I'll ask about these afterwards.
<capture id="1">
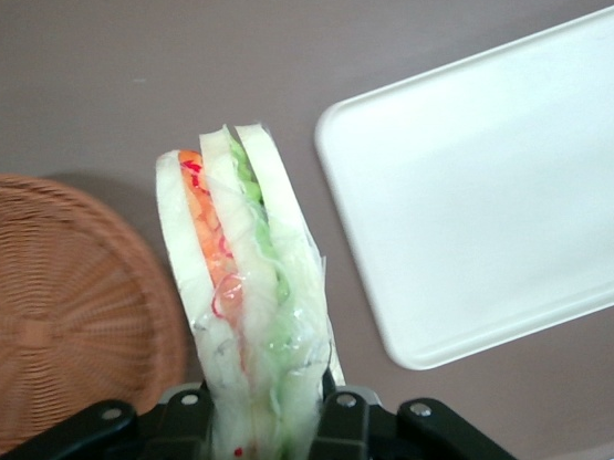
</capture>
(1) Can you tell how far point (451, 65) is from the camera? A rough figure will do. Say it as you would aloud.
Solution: sixteen inches
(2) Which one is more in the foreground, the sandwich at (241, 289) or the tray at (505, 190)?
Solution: the sandwich
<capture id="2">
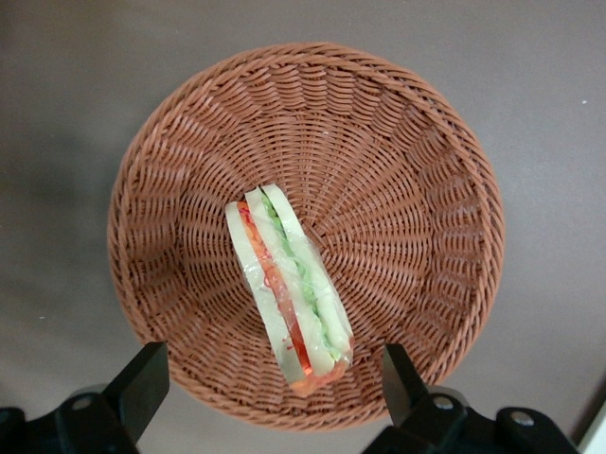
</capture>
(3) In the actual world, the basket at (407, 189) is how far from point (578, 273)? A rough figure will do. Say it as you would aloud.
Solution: seven inches
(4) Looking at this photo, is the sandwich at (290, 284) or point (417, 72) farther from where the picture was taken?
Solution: point (417, 72)
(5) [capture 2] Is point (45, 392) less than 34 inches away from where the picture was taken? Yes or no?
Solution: yes
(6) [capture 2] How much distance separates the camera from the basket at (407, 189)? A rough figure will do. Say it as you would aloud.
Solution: twelve inches
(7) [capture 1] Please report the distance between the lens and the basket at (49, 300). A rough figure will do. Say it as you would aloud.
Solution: sixteen inches
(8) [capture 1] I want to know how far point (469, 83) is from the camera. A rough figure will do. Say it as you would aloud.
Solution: sixteen inches
